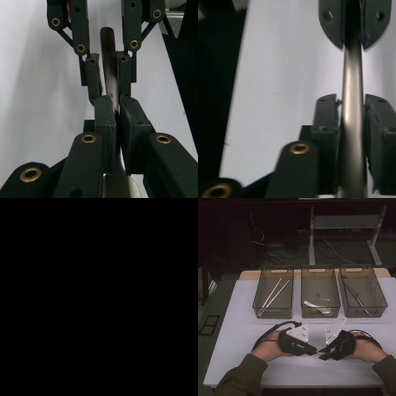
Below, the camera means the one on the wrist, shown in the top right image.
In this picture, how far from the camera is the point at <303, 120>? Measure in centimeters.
around 15.2 centimetres
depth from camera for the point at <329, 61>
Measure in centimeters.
around 16.3 centimetres
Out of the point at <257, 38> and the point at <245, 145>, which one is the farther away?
the point at <257, 38>
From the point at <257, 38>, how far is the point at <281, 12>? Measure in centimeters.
around 3.0 centimetres
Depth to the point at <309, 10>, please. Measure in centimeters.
around 18.4 centimetres
